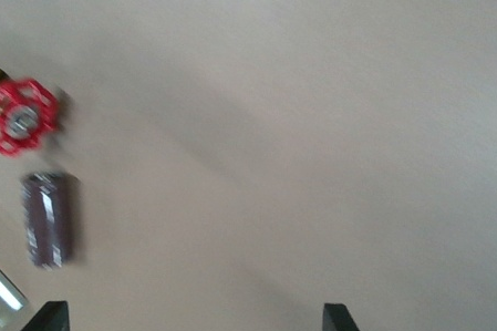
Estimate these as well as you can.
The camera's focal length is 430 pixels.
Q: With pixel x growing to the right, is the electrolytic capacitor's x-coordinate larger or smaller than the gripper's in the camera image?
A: smaller
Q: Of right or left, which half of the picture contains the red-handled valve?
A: left
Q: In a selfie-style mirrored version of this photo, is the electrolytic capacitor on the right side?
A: yes
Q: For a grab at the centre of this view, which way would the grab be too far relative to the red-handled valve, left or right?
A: right
